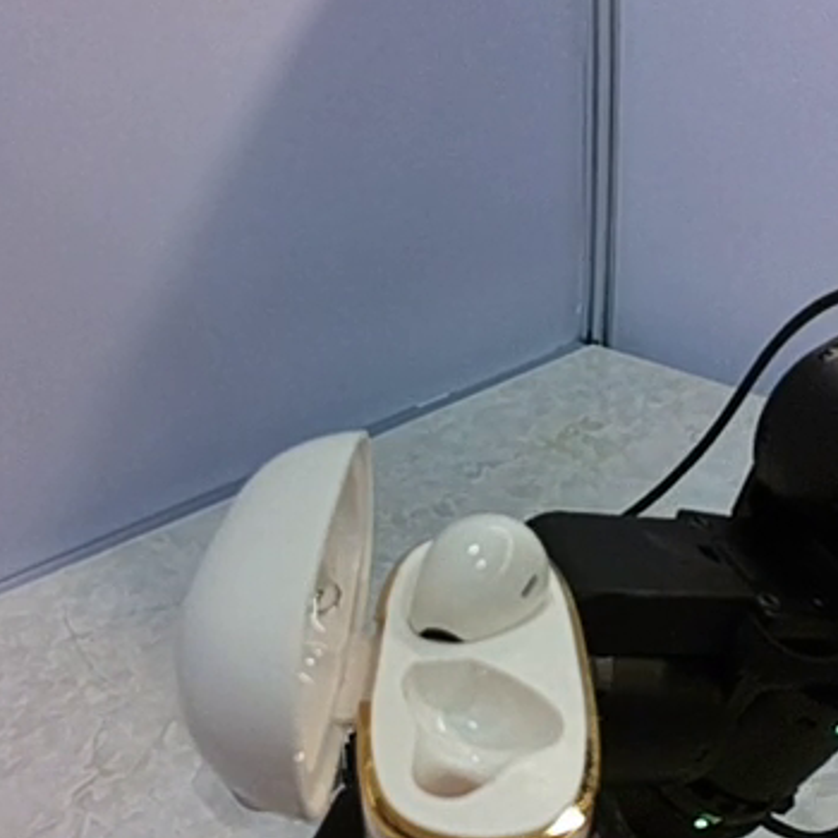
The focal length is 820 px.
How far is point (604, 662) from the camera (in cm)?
17.8
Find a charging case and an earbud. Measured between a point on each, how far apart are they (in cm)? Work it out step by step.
Charging case: at (480, 731), depth ≈ 7.3 cm
Earbud: at (484, 580), depth ≈ 8.5 cm
Offset across the image ≈ 1.2 cm
Depth offset = 8.5 - 7.3 = 1.2 cm
Distance = √(offset across the image² + depth offset²) = √(1.2² + 1.2²) = 1.7 cm
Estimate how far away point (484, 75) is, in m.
0.79
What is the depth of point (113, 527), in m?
0.63
